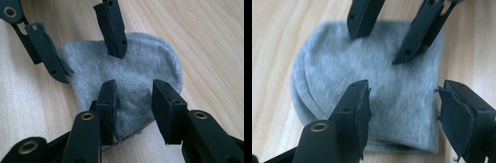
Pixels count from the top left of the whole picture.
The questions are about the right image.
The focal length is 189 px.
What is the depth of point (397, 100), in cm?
9.8
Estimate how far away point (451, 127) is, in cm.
8.0
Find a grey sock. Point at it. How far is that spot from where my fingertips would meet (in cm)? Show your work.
Where the fingertips would meet: at (409, 104), depth ≈ 11.2 cm
Grey sock: at (391, 95), depth ≈ 9.9 cm
Ahead = object depth − fingertip depth = 9.9 − 11.2 = -1.3 cm
Right of the fingertips ≈ -1.1 cm
Down from the fingertips ≈ -0.5 cm
Distance = √(ahead² + right² + down²) = √((-1.3)² + (-1.1)² + (-0.5)²) = 1.8 cm
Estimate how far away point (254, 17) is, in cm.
17.2
